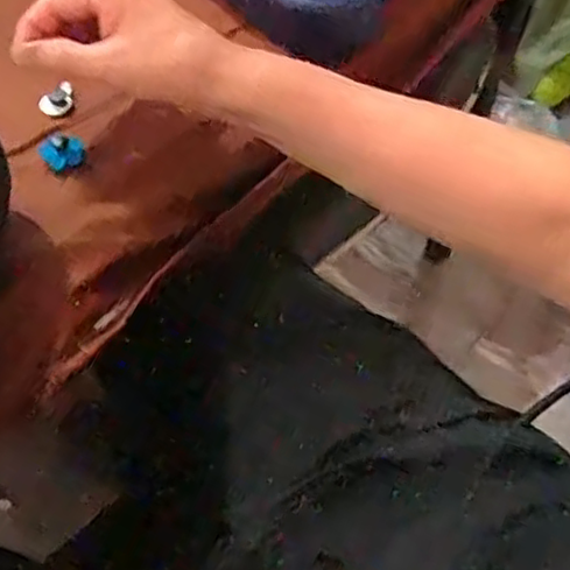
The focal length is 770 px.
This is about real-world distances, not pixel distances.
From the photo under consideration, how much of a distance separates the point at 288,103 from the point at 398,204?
8.1cm

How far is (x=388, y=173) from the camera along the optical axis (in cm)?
40.4

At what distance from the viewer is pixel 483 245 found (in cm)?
40.9

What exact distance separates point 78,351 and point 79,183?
103 millimetres

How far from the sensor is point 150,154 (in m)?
0.47

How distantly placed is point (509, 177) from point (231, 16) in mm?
260

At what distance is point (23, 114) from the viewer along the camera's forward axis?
46.9 cm

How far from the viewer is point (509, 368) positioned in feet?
3.63

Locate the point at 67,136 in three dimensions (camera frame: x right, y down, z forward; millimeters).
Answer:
(-132, -90, 454)

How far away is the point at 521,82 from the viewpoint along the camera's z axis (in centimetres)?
133.6

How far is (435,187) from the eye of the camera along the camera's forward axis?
400 mm

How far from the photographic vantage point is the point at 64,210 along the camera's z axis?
435 mm

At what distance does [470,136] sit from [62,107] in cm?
25.3

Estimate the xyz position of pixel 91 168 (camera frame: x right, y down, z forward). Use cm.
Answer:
(-11.7, -7.1, 45.4)

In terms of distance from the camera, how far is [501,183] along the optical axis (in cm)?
38.7

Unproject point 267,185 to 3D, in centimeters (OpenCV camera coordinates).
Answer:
(-1.2, -6.6, 49.9)
